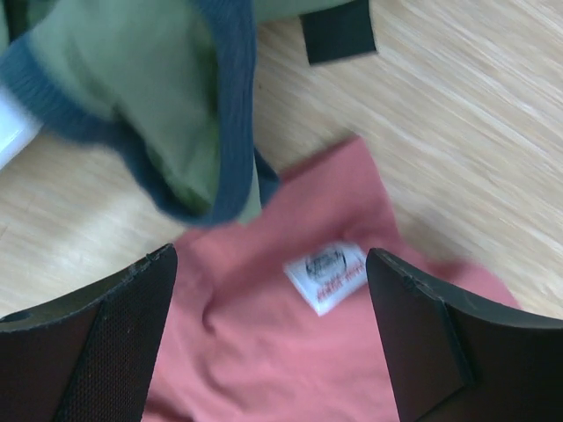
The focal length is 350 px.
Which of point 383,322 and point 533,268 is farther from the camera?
point 533,268

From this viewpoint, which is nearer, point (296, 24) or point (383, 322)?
point (383, 322)

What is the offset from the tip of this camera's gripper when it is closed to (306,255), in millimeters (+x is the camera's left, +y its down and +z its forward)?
(-18, 7, 57)

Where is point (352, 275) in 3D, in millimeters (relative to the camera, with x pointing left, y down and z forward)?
(-37, 33, 184)

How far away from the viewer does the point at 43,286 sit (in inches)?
8.24

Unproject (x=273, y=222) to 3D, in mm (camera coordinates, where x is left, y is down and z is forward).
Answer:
(6, 6, 210)

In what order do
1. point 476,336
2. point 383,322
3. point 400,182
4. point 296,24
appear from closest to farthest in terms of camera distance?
1. point 476,336
2. point 383,322
3. point 296,24
4. point 400,182

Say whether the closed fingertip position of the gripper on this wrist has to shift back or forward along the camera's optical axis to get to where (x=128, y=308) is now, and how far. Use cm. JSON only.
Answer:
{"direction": "back", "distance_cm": 4.9}

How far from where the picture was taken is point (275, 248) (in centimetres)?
21.3

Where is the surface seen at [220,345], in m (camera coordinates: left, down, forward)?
(0.040, 0.087, 0.224)

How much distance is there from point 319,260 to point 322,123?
0.079 meters

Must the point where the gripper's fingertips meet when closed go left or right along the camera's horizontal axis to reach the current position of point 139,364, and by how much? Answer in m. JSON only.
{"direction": "left", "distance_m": 0.042}

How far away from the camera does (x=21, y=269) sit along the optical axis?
0.206 m

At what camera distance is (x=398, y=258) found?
13.0 centimetres

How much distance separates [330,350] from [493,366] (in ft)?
0.578

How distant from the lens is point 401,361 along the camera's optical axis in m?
0.112

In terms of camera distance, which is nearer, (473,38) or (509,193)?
(473,38)

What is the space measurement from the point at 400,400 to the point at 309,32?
182 mm

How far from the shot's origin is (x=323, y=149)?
0.204 meters

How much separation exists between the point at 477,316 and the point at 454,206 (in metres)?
0.158

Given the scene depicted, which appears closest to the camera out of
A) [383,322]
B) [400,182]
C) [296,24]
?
[383,322]

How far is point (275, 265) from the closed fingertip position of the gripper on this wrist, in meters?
0.063

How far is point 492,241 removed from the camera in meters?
0.223

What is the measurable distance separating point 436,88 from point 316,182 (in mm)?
90

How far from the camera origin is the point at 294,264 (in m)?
0.202

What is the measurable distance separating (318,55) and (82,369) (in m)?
0.182

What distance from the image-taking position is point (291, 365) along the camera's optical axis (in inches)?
9.07
